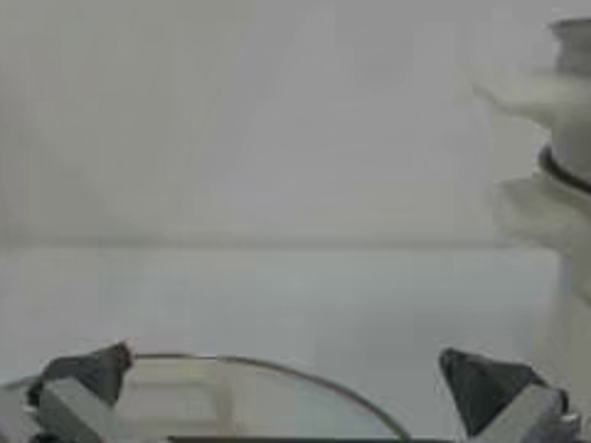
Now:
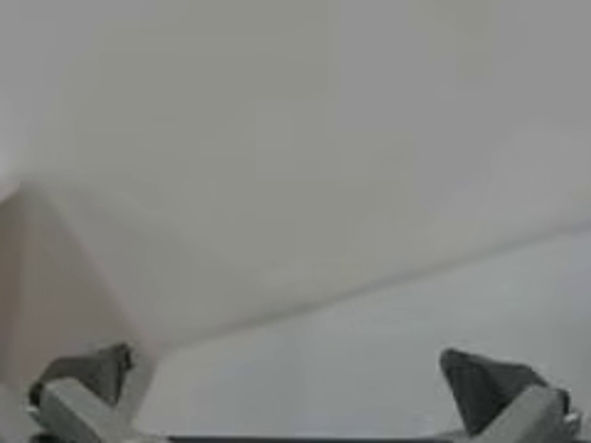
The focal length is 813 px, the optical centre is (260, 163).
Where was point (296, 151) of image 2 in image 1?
[185, 96]
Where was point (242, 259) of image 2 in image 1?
[106, 177]
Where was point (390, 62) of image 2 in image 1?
[291, 46]
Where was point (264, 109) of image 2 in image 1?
[170, 50]
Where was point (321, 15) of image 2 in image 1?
out of view
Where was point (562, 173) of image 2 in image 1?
[404, 190]
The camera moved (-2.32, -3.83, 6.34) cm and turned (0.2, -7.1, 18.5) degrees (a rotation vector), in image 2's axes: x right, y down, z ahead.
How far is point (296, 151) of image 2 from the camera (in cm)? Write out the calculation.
Match in image 1: (185, 96)
Lens distortion: small
With the camera's turn undone = (185, 96) rotated by (-0.2, 7.1, -18.5) degrees = (267, 110)
Shift in y = 110 - 151 = -41 px
Pixels from centre = 110 - 163 = -53 px
Depth = (focal length * move down - pixels from centre * move ahead) / shift = (813 * (-3.83) - (-53) * 6.34) / (-41) = (-3113.79 - (-336.02)) / (-41) = -2777.77 / (-41) = 67.8 cm
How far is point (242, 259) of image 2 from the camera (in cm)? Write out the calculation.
Match in image 1: (106, 177)
Lens distortion: small
With the camera's turn undone = (106, 177) rotated by (-0.2, 7.1, -18.5) degrees = (219, 211)
Shift in y = 211 - 259 = -48 px
Pixels from centre = 211 - 163 = 48 px
Depth = (focal length * move down - pixels from centre * move ahead) / shift = (813 * (-3.83) - 48 * 6.34) / (-48) = (-3113.79 - 304.32) / (-48) = -3418.11 / (-48) = 71.2 cm
